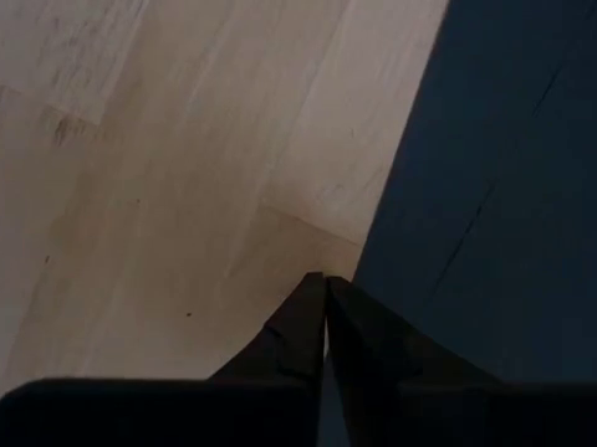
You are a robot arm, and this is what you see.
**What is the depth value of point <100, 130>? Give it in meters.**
0.087 m

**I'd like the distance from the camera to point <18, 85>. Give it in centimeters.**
8.4 cm

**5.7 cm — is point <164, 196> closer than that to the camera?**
no

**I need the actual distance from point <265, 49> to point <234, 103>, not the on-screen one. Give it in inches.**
0.5 in

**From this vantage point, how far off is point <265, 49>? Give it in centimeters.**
9.0 cm

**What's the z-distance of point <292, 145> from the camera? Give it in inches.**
3.7 in

